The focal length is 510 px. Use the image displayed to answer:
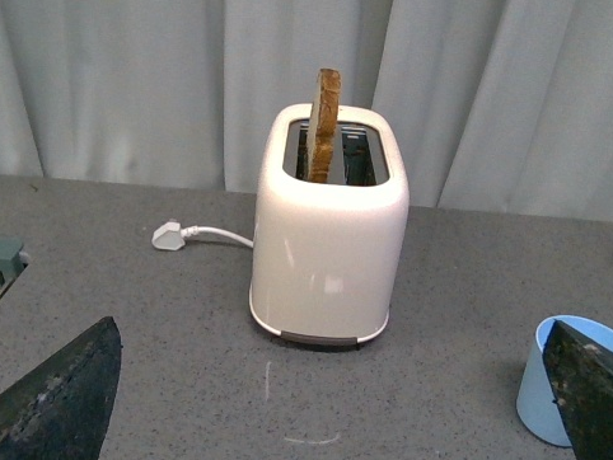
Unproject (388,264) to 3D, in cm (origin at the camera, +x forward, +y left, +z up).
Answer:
(44.2, -7.0, -3.0)

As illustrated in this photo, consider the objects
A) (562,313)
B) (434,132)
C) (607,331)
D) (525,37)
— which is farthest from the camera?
(434,132)

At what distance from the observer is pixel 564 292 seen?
596mm

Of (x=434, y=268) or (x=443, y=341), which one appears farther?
(x=434, y=268)

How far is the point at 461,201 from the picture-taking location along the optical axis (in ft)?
2.378

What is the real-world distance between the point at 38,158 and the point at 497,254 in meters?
0.658

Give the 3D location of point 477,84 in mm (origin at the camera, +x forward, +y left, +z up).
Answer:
(649, -213, 182)

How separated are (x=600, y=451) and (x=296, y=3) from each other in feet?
1.995

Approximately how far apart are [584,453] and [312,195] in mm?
324

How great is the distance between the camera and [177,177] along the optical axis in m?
0.745

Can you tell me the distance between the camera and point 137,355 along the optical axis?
46.0cm

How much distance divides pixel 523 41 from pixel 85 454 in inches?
25.55

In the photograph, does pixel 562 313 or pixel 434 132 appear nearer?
pixel 562 313

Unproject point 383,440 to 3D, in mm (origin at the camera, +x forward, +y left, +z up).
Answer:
(408, -62, -170)

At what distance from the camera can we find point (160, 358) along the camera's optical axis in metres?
0.457

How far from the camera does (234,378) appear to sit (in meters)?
0.446

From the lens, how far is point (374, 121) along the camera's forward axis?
541 mm

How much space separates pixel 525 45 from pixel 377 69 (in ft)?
0.570

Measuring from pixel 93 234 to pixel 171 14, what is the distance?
0.288m

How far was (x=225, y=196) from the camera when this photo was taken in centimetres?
72.7

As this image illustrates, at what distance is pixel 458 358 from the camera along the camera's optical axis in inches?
19.35

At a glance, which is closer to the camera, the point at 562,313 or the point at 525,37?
the point at 562,313

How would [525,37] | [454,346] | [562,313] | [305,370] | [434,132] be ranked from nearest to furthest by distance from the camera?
[305,370], [454,346], [562,313], [525,37], [434,132]
